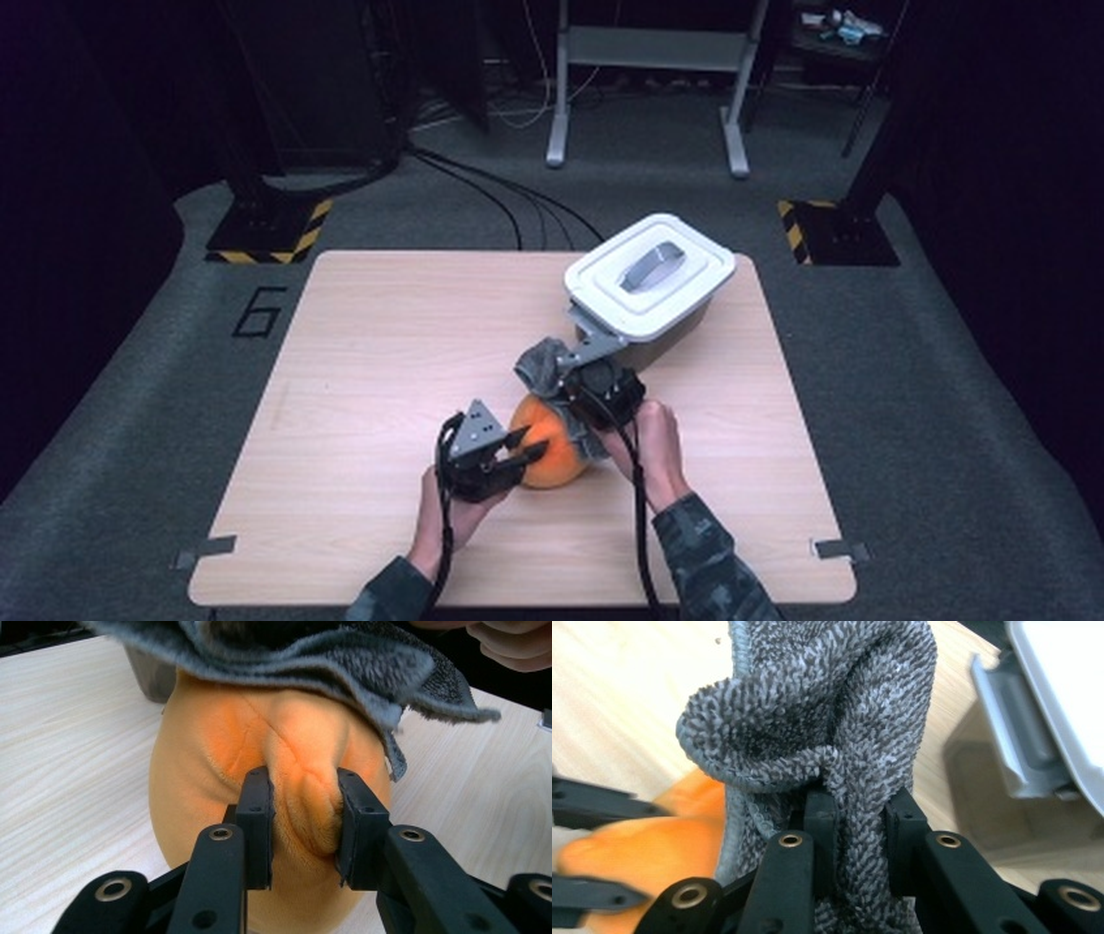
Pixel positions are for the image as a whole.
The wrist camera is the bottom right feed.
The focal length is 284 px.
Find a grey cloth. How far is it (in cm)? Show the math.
Position in the image: (826, 713)
Edge pixels: (700, 766), (912, 779)
Size in pixels = √((912 - 700)² + (779 - 766)²) = 212 px
Real size ≈ 6.3 cm
Depth = focal length · real size / size in pixels = 284 · 6.3 / 212 = 8.4 cm
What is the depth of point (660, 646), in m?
0.28
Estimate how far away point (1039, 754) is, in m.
0.14
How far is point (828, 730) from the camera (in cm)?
9.2
